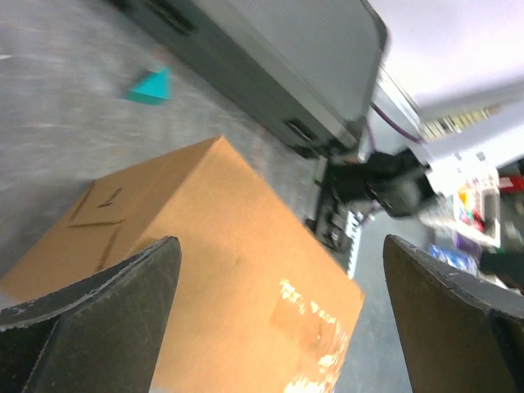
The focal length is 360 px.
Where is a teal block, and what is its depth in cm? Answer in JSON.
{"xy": [149, 93], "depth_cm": 33.0}
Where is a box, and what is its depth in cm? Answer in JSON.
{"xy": [267, 304], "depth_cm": 18.7}
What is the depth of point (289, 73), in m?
0.364
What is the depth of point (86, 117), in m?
0.312
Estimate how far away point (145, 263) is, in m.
0.112
